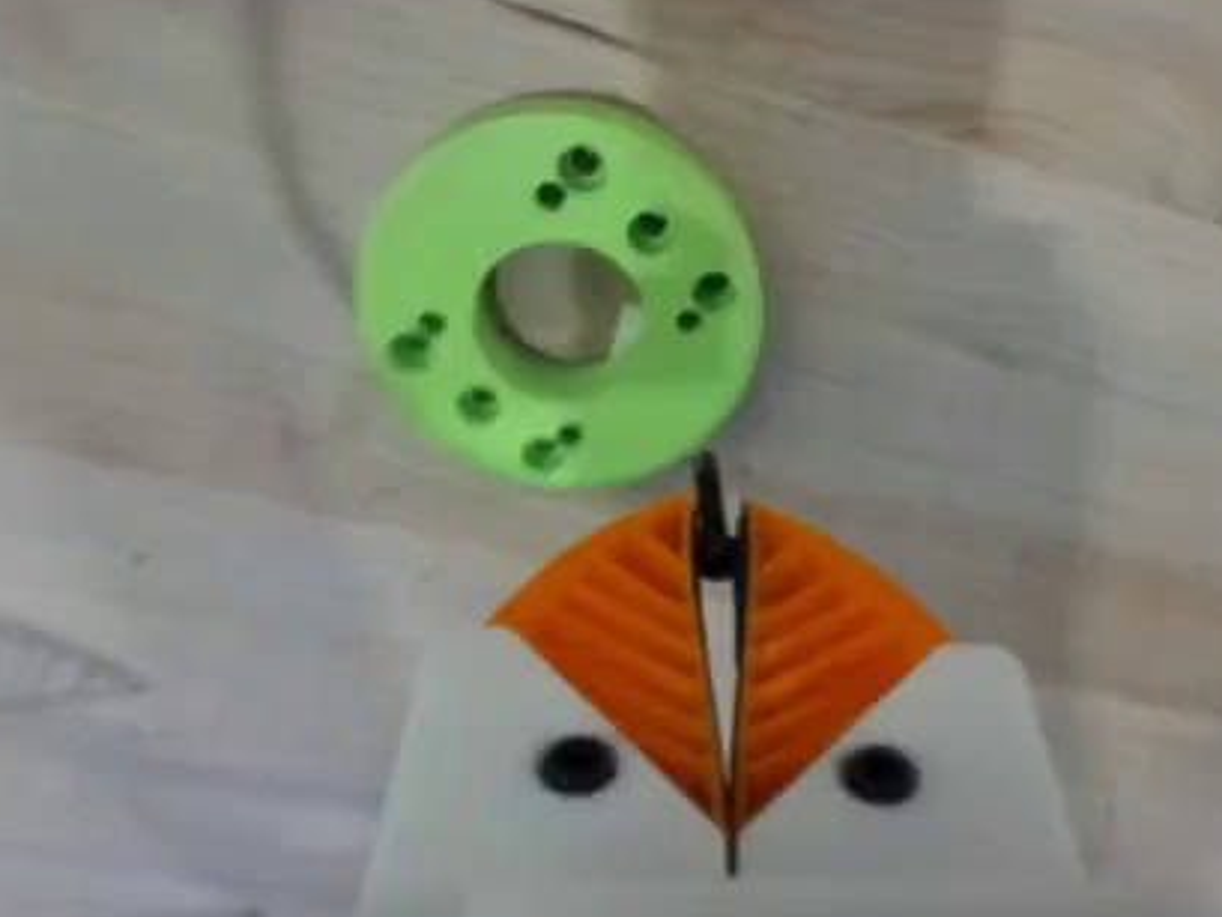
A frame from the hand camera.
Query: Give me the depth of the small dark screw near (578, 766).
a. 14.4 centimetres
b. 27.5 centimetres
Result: a
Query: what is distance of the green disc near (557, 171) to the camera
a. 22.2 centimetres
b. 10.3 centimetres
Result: a
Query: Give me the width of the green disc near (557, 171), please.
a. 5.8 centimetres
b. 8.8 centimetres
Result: b
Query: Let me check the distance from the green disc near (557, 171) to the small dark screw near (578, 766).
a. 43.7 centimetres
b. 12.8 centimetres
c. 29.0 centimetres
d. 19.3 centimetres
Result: b
